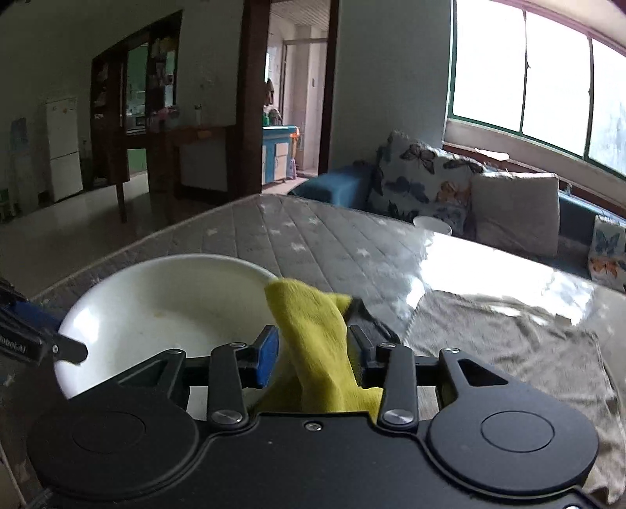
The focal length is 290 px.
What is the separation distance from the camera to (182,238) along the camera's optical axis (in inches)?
17.88

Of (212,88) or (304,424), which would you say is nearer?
(304,424)

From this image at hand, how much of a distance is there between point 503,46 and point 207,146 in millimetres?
2811

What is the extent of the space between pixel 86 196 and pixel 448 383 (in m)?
4.22

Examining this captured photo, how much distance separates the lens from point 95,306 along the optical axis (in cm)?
23.1

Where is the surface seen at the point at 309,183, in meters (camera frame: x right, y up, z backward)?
(-0.026, 0.347, -1.315)

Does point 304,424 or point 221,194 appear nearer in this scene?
point 304,424

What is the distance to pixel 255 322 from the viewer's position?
27.1 cm

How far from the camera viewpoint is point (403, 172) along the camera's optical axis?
61.98 inches

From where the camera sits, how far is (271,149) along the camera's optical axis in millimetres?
3085

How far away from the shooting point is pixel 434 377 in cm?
8.4

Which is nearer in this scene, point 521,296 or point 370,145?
point 521,296

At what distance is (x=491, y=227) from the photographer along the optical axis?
4.643 ft

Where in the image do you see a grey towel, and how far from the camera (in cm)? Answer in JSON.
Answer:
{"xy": [508, 344], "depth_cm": 27.0}

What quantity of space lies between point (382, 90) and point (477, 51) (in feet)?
3.86

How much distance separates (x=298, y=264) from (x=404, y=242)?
0.21 m

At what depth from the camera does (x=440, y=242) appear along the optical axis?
51.5 cm

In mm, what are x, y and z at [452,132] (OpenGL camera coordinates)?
(1109, 1028, -2032)

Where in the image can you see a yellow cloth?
(316, 333)
